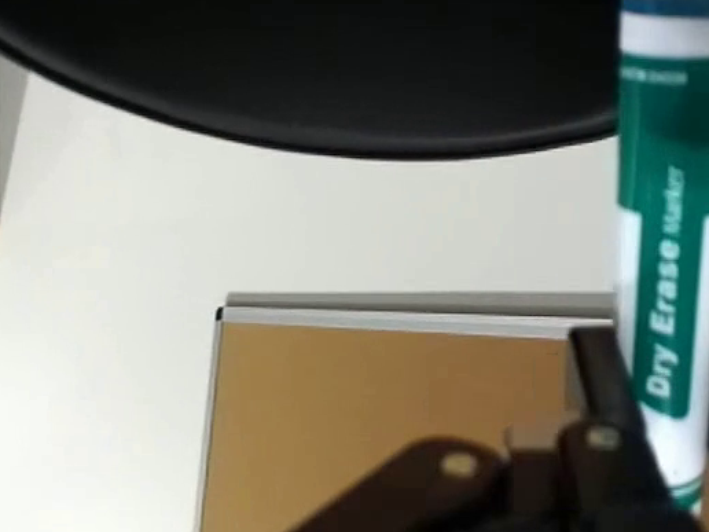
Prompt: What's the additional depth of the point at [318, 364] compared with the dry-erase marker seen at [680, 184] in meters?
Response: 1.03 m

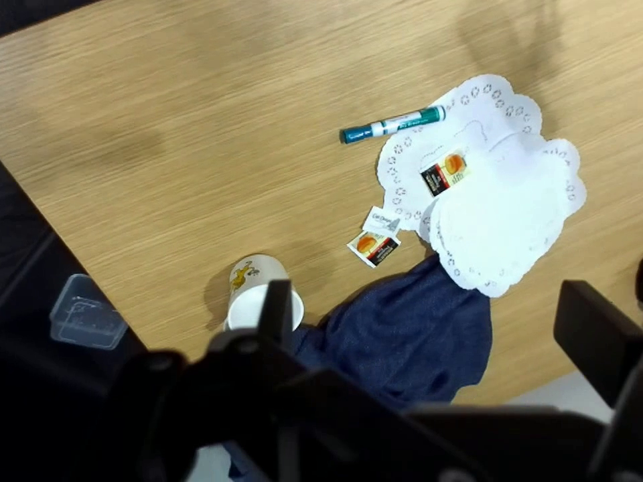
Prompt: What's the additional depth of the marker seen at [393, 125] compared with the point at [1, 70] in meters?
Response: 0.11 m

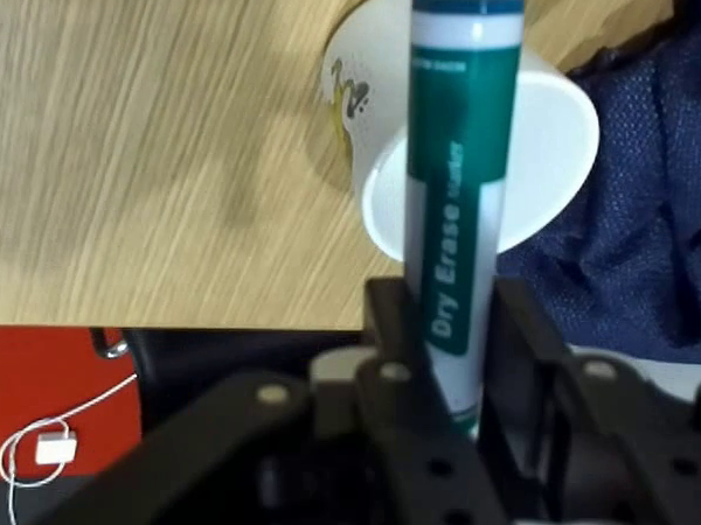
Prompt: What's the additional depth of the point at [82, 212] compared with the point at [244, 403] in meters?
Response: 0.26 m

